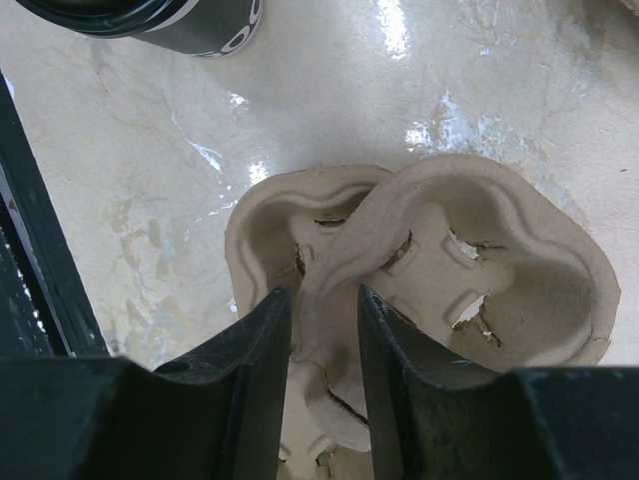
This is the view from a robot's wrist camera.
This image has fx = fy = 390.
> Less than 2.9 centimeters from the camera: is that where the point at x=202, y=376 is? Answer yes or no.
No.
> depth from camera for the pulp carrier located at x=509, y=264
Depth: 16.3 centimeters.
> Camera-to-point at x=490, y=240 range?
That's 15.3 centimeters.
> Tell me the depth offset from the point at x=522, y=239 to the point at x=310, y=230.
Just about 9.9 centimeters.
> Which is the far one, the point at x=400, y=184 or the point at x=208, y=149?
the point at x=208, y=149
> How far from the camera would you say the point at x=458, y=96 is?
It's about 22.6 centimeters away.
> Kindly provide the distance between the pulp carrier located at x=509, y=264 and the point at x=202, y=376.
That's roughly 13.8 centimeters.
